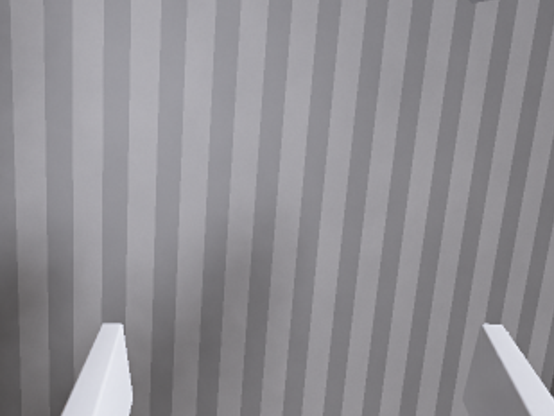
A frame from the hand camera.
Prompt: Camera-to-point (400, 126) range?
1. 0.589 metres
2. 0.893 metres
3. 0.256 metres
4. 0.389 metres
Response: 3

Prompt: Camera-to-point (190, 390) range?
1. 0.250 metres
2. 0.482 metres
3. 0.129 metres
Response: 1

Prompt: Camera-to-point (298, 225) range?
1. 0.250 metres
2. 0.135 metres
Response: 1

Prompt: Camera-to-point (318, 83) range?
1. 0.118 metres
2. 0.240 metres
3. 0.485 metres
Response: 2

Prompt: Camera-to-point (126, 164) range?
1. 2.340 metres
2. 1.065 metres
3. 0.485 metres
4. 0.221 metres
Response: 4

